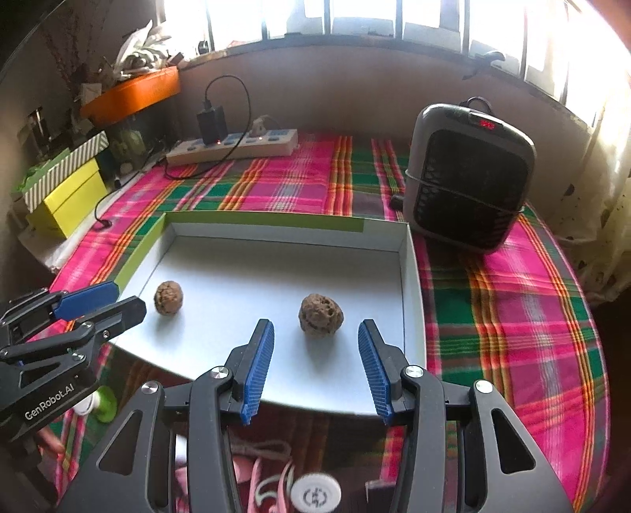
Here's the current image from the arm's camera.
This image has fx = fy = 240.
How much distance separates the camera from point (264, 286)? 0.195 meters
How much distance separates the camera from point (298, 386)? 0.143 meters
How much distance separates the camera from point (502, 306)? 0.171 meters
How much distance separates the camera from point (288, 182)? 0.307 meters
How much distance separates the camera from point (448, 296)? 0.183 meters
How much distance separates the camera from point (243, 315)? 0.178 meters
